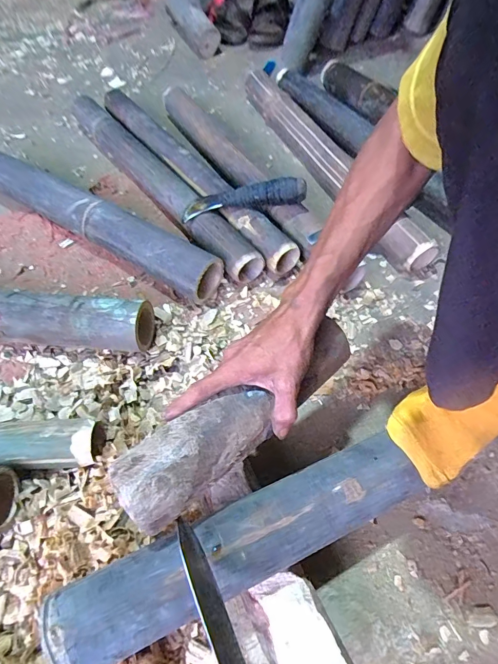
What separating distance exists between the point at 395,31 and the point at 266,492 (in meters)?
1.16

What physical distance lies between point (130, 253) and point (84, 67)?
0.78 m

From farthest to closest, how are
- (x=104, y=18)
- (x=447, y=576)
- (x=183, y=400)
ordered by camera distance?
(x=104, y=18) > (x=447, y=576) > (x=183, y=400)

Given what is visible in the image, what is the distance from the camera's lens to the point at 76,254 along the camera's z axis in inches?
26.29

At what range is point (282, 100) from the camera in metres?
0.84

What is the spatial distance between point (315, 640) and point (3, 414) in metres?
0.46

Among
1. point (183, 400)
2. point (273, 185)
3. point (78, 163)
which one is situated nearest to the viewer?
point (183, 400)

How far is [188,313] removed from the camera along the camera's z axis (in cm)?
60.3

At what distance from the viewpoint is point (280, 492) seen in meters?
0.36

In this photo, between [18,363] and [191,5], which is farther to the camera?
[191,5]

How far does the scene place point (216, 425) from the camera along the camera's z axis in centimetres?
33.5

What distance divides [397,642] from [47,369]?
540 mm

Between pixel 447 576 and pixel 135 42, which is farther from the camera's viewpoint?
pixel 135 42

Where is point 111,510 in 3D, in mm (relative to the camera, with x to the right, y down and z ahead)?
(-158, 205, 423)

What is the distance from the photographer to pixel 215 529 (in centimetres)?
33.5

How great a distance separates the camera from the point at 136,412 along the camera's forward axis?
51.6 cm

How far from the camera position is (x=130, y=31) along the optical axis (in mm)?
1104

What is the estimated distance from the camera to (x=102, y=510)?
0.42 m

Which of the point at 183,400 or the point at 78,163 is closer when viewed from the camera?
the point at 183,400

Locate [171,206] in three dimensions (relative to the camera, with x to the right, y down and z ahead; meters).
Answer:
(-0.139, -0.222, 0.691)

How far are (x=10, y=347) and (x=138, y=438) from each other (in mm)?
256

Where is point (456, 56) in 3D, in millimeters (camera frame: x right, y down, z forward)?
(96, -127, 189)

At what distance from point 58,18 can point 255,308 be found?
120.1 centimetres
